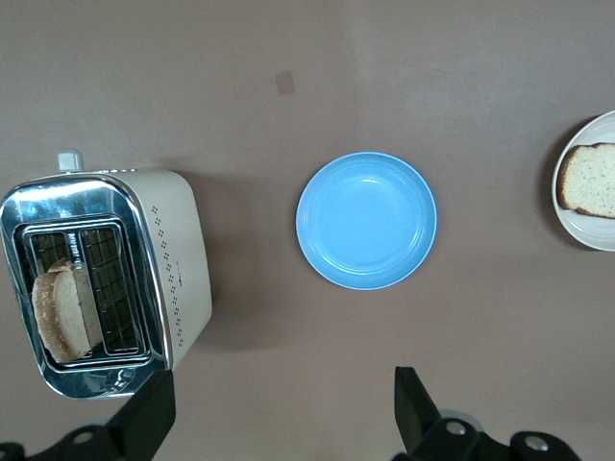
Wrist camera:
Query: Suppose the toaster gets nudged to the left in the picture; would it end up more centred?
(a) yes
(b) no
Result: (b) no
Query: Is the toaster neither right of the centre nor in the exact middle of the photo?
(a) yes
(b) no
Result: (a) yes
